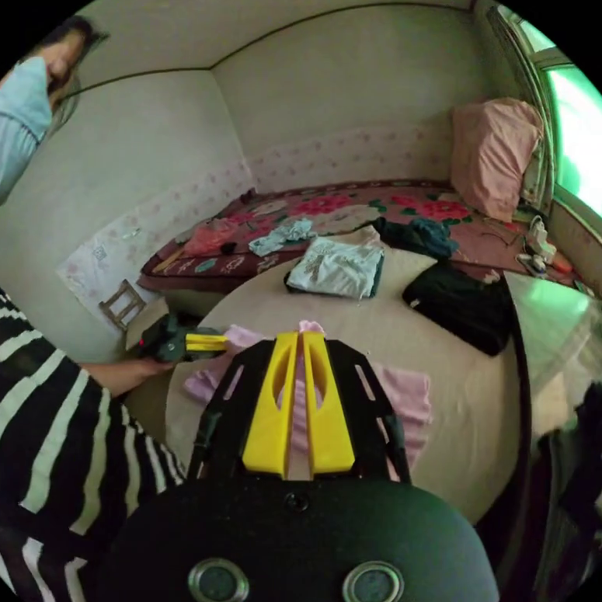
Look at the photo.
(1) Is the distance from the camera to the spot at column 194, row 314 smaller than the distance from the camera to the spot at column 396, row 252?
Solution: Nope.
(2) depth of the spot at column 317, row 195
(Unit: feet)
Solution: About 6.2 feet from the camera.
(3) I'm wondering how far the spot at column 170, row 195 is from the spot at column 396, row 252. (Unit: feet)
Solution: I get 6.6 feet.
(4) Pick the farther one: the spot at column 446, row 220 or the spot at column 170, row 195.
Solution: The spot at column 170, row 195 is deeper.
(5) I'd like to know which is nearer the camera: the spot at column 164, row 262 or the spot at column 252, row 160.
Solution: The spot at column 164, row 262 is the nearer one.
